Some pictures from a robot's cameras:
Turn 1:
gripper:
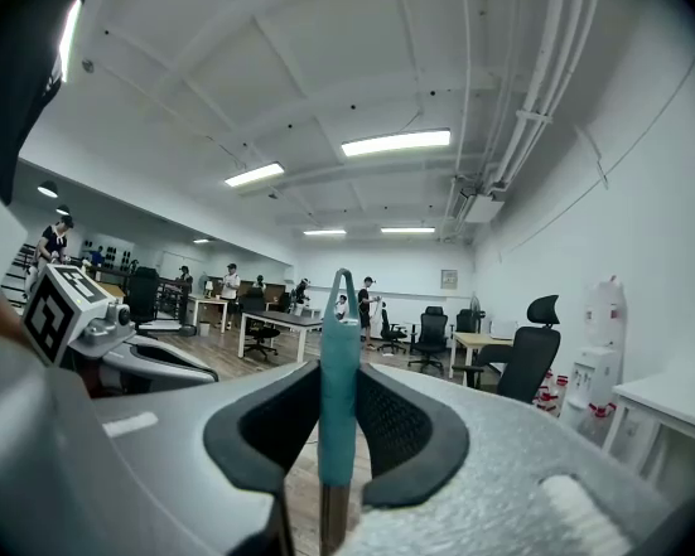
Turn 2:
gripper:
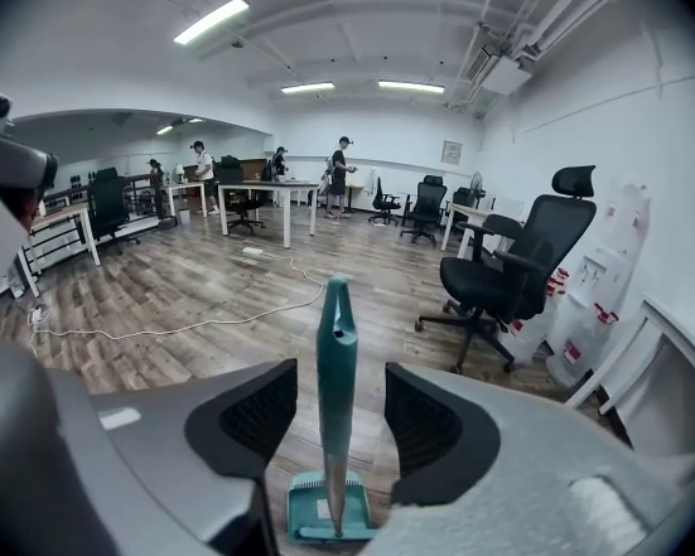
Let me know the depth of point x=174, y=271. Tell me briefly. Roughly 1.45 m from the viewpoint.
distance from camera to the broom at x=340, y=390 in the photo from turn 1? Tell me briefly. Roughly 0.09 m.
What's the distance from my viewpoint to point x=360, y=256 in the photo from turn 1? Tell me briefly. About 5.80 m from the camera.
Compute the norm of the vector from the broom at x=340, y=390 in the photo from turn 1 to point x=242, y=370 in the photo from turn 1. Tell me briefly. Approximately 2.75 m.
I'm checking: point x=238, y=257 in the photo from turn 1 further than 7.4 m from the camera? No
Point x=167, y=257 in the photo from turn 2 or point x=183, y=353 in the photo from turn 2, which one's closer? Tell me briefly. Point x=183, y=353 in the photo from turn 2 is closer to the camera.
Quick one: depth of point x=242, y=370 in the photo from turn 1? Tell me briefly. That's 2.17 m.
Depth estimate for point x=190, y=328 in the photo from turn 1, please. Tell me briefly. Approximately 3.00 m.
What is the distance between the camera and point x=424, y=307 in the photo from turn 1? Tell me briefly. About 5.03 m from the camera.
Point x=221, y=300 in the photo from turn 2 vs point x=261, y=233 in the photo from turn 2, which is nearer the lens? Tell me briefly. Point x=221, y=300 in the photo from turn 2 is the nearer one.
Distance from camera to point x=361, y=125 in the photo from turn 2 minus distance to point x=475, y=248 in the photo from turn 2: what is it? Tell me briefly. About 2.92 m further away.
